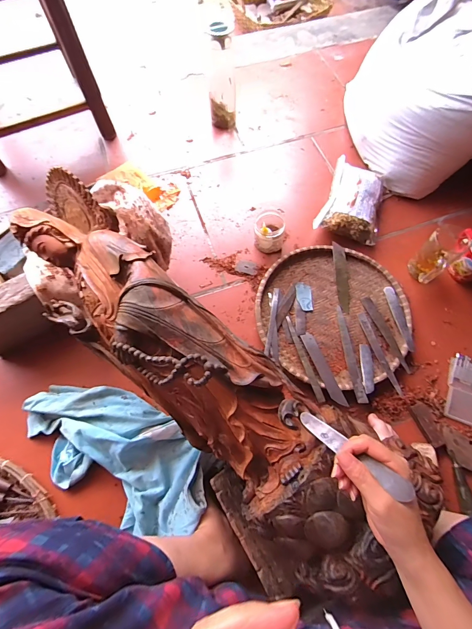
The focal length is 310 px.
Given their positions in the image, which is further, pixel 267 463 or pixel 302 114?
pixel 302 114

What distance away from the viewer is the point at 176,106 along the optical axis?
1.006 meters

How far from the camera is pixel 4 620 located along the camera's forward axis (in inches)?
10.40

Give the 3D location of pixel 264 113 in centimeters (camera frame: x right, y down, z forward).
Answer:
(9.3, -65.3, 99.2)

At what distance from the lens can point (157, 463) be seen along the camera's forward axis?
584 mm

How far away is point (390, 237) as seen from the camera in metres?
0.783

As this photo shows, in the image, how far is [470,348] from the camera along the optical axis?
686 millimetres

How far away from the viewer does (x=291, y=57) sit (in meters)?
1.108

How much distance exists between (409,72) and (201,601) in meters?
1.115

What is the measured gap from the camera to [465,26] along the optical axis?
28.28 inches

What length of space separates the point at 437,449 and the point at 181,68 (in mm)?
1360

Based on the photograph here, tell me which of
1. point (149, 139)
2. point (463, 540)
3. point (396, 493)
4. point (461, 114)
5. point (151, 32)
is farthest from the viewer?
point (151, 32)

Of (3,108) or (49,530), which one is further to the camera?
(3,108)

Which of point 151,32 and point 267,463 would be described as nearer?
point 267,463

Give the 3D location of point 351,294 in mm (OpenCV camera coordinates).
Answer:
(273, -48, 736)

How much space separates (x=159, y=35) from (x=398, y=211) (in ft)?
3.933

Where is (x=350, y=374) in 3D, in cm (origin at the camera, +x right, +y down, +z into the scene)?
(23.8, 12.4, 65.6)

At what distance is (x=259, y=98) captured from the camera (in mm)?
1012

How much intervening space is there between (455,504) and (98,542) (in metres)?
0.591

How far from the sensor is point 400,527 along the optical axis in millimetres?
310

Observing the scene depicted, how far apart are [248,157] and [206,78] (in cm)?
38.6

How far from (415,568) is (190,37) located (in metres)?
1.689

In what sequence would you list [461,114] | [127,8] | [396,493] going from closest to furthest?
[396,493], [461,114], [127,8]
